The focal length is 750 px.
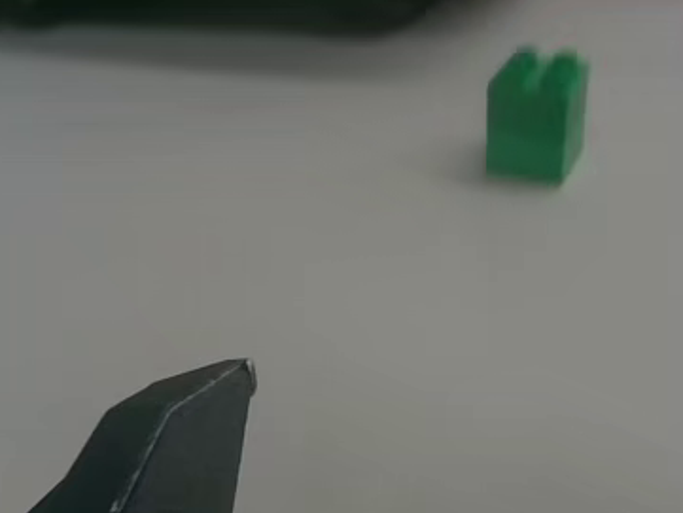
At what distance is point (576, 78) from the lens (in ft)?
0.810

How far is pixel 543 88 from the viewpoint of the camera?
240 mm

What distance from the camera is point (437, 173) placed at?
25.7cm

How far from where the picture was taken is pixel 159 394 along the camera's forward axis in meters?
0.081

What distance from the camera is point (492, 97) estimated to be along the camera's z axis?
24.7 cm
